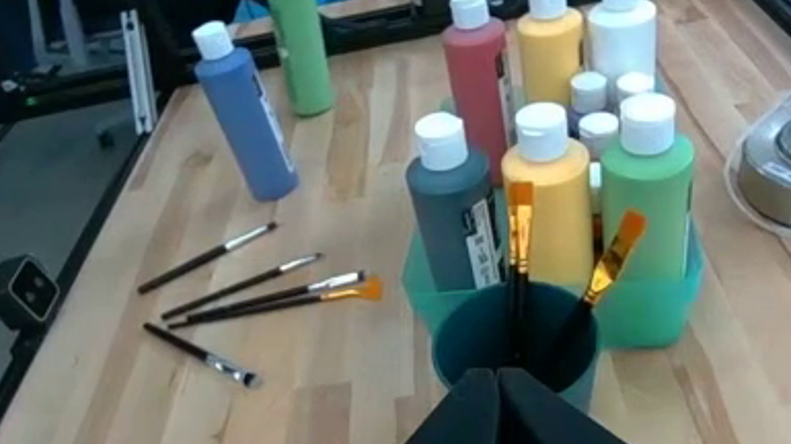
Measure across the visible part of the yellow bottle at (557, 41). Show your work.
True size ≈ 4.4 cm
Opposite edges: (520, 41), (580, 41)
Size in pixels = 580 − 520 = 60 px
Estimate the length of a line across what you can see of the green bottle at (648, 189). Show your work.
True size ≈ 10.7 cm
Opposite edges: (648, 93), (648, 280)
Size in pixels = 280 − 93 = 187 px
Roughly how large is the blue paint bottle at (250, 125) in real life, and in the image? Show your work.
True size ≈ 16.5 cm
Opposite edges: (205, 26), (283, 196)
Size in pixels = √((283 − 205)² + (196 − 26)²) = 187 px
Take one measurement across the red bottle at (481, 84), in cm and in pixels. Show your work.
True size ≈ 4.7 cm
Opposite edges: (451, 88), (510, 81)
Size in pixels = √((510 − 451)² + (88 − 81)²) = 59 px
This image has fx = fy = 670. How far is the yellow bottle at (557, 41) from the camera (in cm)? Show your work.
Depth = focal length × true size ÷ size in pixels = 670 × 4.4 ÷ 60 = 49.1 cm
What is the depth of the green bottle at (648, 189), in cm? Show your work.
Depth = focal length × true size ÷ size in pixels = 670 × 10.7 ÷ 187 = 38.3 cm
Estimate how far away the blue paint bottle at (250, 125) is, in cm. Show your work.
Depth = focal length × true size ÷ size in pixels = 670 × 16.5 ÷ 187 = 59.1 cm
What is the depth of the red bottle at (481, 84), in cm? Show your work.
Depth = focal length × true size ÷ size in pixels = 670 × 4.7 ÷ 59 = 53.4 cm
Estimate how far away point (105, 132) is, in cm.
267.3
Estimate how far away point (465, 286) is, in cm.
41.3
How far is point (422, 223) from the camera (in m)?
0.39
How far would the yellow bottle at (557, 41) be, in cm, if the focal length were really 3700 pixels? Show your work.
Depth = focal length × true size ÷ size in pixels = 3700 × 4.4 ÷ 60 = 271.3 cm
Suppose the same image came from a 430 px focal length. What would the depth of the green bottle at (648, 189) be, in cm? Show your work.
Depth = focal length × true size ÷ size in pixels = 430 × 10.7 ÷ 187 = 24.6 cm
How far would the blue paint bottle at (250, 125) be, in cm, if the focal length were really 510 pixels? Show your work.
Depth = focal length × true size ÷ size in pixels = 510 × 16.5 ÷ 187 = 45.0 cm
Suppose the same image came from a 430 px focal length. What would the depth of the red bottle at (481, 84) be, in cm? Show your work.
Depth = focal length × true size ÷ size in pixels = 430 × 4.7 ÷ 59 = 34.3 cm
